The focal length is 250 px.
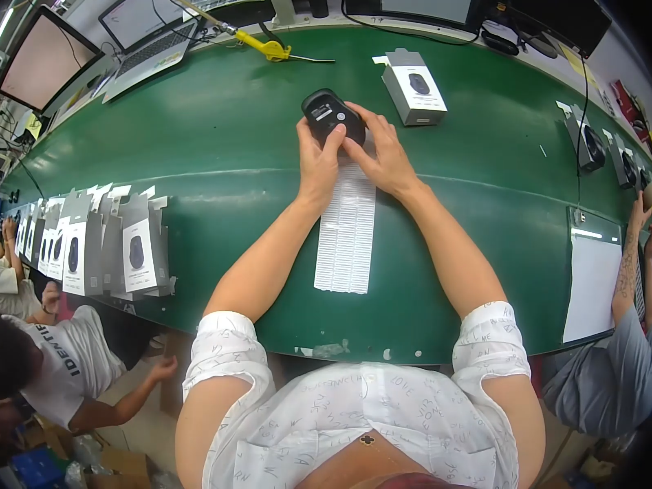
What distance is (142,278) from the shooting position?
30.8 cm

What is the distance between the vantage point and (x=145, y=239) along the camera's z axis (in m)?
0.315

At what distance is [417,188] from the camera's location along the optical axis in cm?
32.0

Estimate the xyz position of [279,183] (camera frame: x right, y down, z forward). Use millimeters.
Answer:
(-75, -99, 396)

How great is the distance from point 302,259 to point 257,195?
0.129 meters

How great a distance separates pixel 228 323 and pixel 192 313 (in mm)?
158

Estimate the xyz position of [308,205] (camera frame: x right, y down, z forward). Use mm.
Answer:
(-23, -52, 325)

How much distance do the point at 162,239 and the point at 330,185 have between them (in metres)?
0.304

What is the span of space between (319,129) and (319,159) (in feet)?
0.173

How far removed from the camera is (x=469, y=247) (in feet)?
0.966

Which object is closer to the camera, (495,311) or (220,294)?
(495,311)

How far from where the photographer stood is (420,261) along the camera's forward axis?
368mm

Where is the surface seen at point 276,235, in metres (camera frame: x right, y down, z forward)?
(-0.065, -0.012, 0.327)

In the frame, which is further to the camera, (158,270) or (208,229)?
(208,229)

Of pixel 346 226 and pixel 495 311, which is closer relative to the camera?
pixel 495 311

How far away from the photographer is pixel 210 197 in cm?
40.6

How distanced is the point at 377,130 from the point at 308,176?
0.113 meters

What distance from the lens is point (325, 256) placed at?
37.9cm

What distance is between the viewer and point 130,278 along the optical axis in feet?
1.008

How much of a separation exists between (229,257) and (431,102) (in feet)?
1.408

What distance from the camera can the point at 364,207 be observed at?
377 mm
